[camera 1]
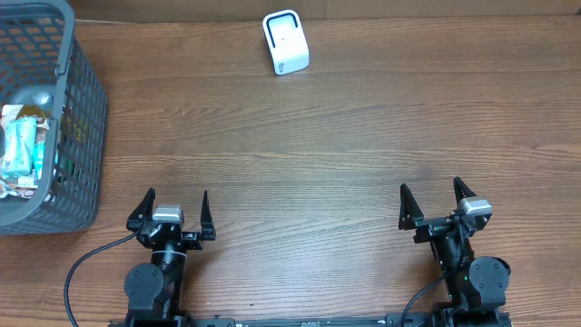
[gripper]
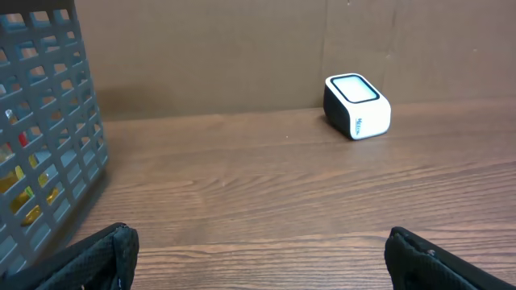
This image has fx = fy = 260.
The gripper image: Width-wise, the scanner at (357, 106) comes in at twelve centimetres.
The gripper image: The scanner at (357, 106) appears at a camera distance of forty-six centimetres.
